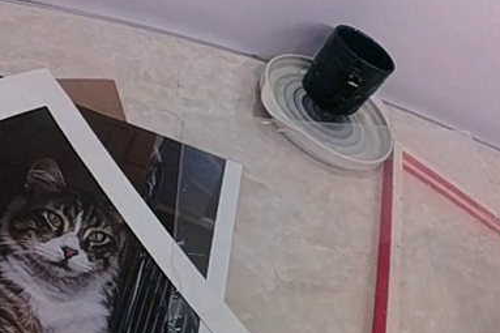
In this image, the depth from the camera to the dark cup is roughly 50.2cm.
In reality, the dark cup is 8.1cm wide.
